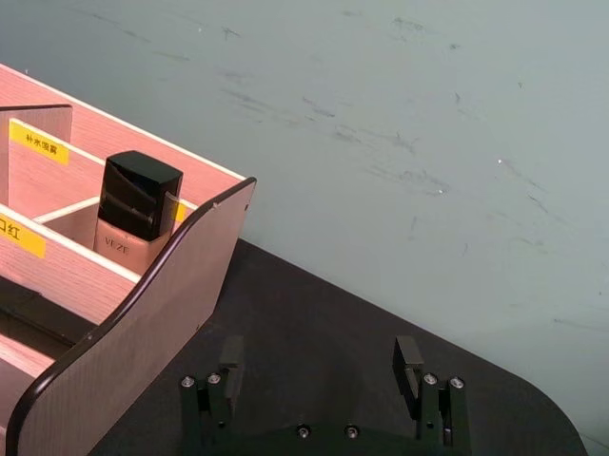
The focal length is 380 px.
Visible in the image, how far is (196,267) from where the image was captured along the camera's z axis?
0.24 metres

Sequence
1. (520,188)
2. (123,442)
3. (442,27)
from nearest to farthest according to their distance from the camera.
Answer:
(123,442)
(442,27)
(520,188)

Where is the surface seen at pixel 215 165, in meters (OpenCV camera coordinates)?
(-0.066, -0.047, 0.284)

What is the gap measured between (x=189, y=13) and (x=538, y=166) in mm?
397

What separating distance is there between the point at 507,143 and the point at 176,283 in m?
0.33

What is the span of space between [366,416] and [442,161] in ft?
0.83

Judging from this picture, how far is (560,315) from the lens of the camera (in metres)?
0.40

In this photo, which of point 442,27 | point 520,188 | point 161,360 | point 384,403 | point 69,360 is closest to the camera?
point 69,360

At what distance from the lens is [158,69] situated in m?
0.44

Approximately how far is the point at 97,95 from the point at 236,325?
1.182ft

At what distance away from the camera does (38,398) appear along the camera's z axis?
0.460 ft

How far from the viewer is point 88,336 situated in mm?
163

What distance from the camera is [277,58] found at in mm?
398

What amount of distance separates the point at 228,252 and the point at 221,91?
0.22 metres

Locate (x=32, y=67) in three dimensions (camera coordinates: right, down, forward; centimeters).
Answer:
(-35.8, -21.4, 49.4)

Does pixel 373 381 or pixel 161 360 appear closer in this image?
pixel 161 360

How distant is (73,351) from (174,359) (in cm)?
13.7

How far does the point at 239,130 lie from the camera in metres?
0.44

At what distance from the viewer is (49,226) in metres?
0.22

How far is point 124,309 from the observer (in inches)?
6.95

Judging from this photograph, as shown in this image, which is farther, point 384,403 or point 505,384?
point 505,384

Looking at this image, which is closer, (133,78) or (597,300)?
(597,300)

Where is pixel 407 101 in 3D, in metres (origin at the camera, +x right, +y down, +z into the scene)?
(0.106, -0.128, 0.374)
